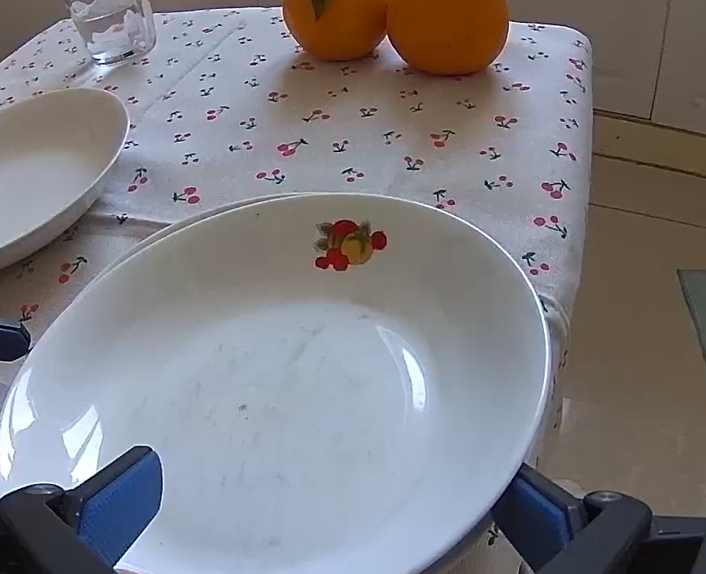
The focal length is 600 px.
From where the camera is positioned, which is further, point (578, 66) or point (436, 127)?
point (578, 66)

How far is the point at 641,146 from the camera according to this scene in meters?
1.158

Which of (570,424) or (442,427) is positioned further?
(570,424)

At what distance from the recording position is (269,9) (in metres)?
0.519

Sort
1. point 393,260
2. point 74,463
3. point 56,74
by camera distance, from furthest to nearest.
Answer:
point 56,74, point 393,260, point 74,463

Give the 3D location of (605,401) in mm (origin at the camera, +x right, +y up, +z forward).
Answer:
(372, -163, 831)

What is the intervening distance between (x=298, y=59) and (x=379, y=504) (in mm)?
371

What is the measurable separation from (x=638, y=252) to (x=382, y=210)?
949 millimetres

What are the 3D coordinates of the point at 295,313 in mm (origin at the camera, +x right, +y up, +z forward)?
(-20, -9, 212)

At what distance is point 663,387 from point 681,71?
2.051ft

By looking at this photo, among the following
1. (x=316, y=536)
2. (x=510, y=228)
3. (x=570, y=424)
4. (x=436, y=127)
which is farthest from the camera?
(x=570, y=424)

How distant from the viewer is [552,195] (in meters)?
0.301

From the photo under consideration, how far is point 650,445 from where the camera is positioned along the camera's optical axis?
77.0cm

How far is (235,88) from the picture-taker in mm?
415

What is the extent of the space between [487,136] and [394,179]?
68 mm

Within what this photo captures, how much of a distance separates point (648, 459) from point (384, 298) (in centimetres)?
72.3

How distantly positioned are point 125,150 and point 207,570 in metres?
0.305

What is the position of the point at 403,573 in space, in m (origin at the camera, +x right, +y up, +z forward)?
(0.011, -0.060, 0.118)

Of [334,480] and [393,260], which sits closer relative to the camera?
[334,480]

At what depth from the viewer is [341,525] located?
14.8cm

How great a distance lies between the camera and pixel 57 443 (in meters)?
0.175

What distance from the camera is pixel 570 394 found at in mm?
849

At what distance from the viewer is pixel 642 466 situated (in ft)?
2.467
